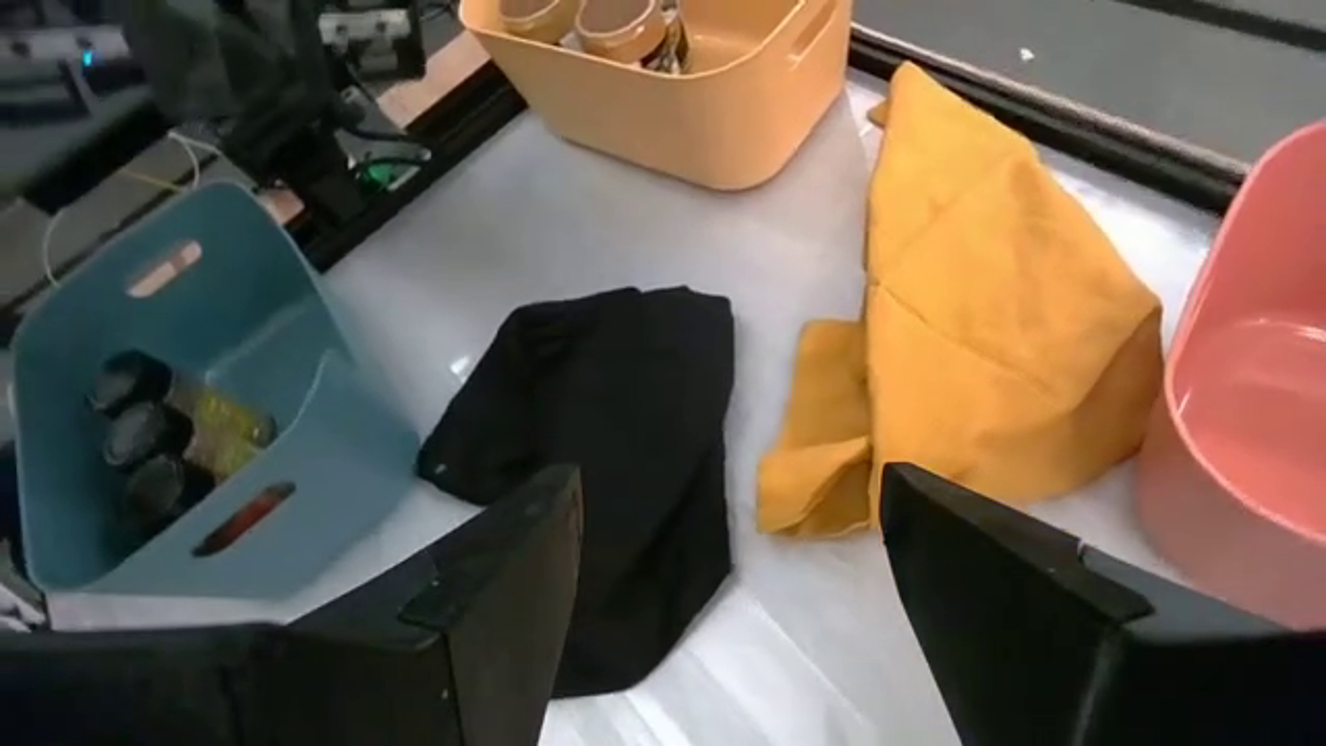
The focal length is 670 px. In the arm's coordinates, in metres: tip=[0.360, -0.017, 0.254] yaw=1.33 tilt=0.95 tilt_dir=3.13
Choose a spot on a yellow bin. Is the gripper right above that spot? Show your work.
Yellow bin: pixel (711, 125)
Going straight down, the gripper lands at: (862, 684)
Gap right in the image ≈ -0.043 m
Gap up in the image ≈ 0.315 m
Image right, in the arm's axes = (cos(yaw), sin(yaw)) = (cos(1.33), sin(1.33)) = (0.238, 0.971)
Image up, in the arm's axes = (-sin(yaw), cos(yaw)) = (-0.971, 0.238)
Move = gap right × image right + gap up × image up = -0.043 × (0.238, 0.971) + 0.315 × (-0.971, 0.238) = (-0.316, 0.033) m
Target = tip + move = (0.360, -0.017) + (-0.316, 0.033) = (0.044, 0.016) m
Length of the move = √((-0.316)² + 0.033²) = 0.318 m
Lined up (within 0.02 m)? 0.318 ≥ 0.02, so no
